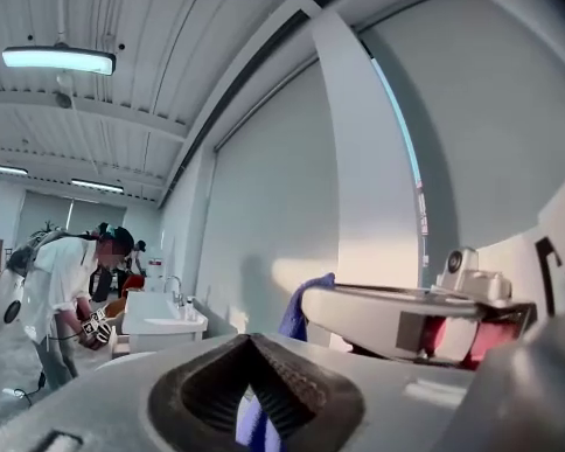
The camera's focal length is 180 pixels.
depth from camera for the spot at (285, 160)
Tell me briefly. Answer: The camera sees the spot at (285, 160) at a depth of 100.8 centimetres.
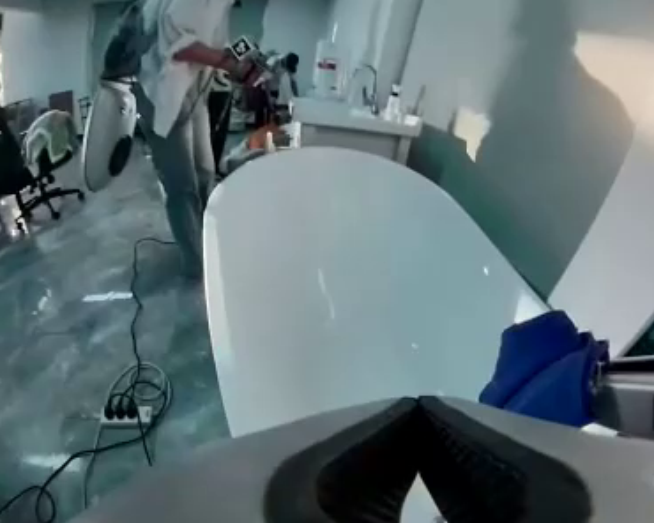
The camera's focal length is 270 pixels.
depth from camera for the spot at (615, 161)
Tell me briefly. Answer: The camera sees the spot at (615, 161) at a depth of 36.9 centimetres.
